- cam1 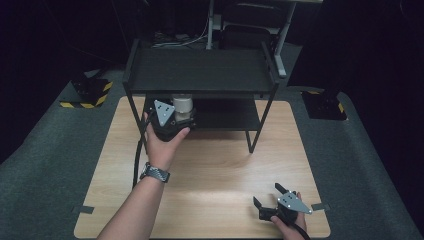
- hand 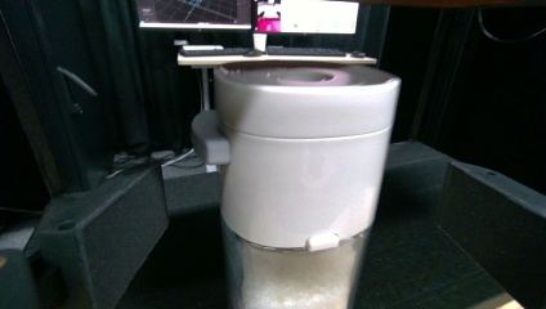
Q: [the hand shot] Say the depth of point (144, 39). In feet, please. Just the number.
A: 5.5
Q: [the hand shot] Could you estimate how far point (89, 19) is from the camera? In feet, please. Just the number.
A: 5.0
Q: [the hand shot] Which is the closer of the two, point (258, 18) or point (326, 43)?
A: point (258, 18)
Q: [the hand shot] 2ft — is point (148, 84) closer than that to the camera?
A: No
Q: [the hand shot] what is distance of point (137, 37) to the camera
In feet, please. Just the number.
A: 5.5
